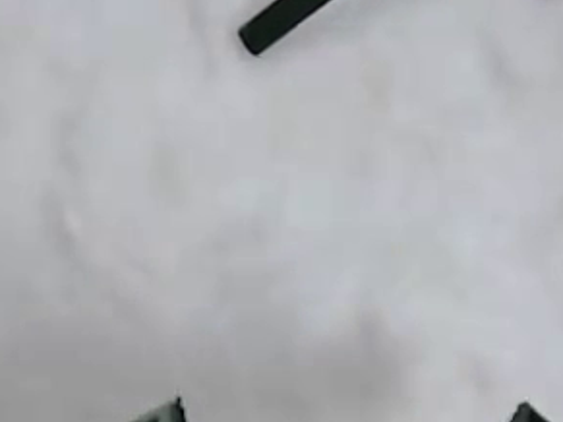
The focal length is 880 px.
### Estimate how far point (x=16, y=413) lies from point (x=177, y=165) in the physical scene. Use a full sentence.
The vector from point (x=177, y=165) to point (x=16, y=413) has a length of 0.045 m.

### Estimate how far point (x=306, y=339) lies from point (x=20, y=31) in the physical scene. Use a full sentence.
The vector from point (x=20, y=31) to point (x=306, y=339) has a length of 0.061 m.

### Estimate how far point (x=117, y=308) lies from point (x=82, y=275) in the physical scene. Use a full sentence.
The vector from point (x=82, y=275) to point (x=117, y=308) has a length of 0.007 m.

### Estimate the distance between the camera and point (x=177, y=165). Use a full sentence.
The photo places point (x=177, y=165) at a depth of 0.128 m.

### distance from camera to point (x=306, y=339)? Use a full sentence.
Measured from the camera, point (x=306, y=339) is 0.129 m away.

### Would point (x=498, y=283) be more than 0.2 m from the camera in this shot?
no

